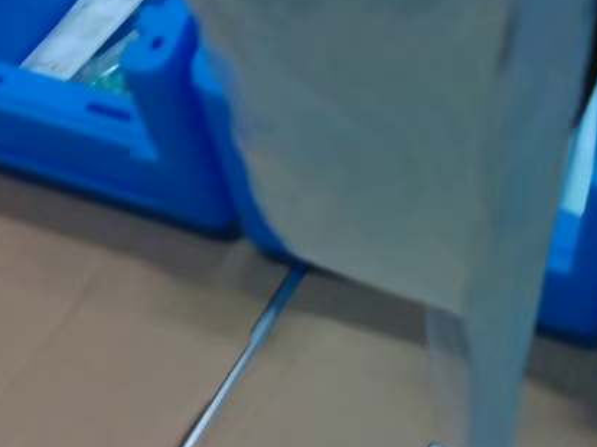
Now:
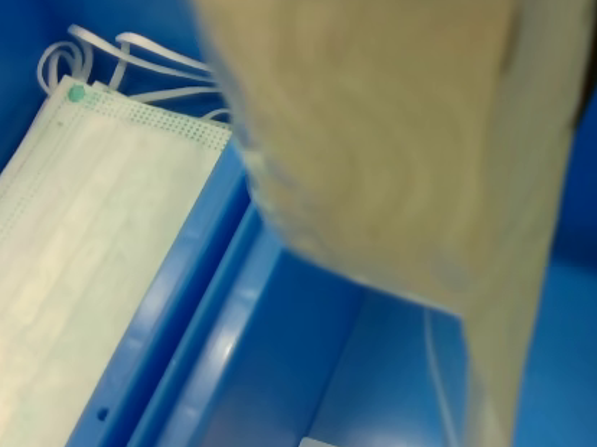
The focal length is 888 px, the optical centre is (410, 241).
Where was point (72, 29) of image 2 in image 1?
out of view
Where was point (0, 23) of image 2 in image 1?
out of view
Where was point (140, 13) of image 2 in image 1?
out of view
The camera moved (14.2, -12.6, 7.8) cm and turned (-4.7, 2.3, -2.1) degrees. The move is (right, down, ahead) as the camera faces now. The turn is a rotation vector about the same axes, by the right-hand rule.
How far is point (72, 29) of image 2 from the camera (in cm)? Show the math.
Same point in image 1: out of view, so can't triangulate
Depth by eye ≈ 36.0 cm
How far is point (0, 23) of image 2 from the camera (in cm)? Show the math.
Same point in image 1: out of view, so can't triangulate
Depth by eye ≈ 33.7 cm
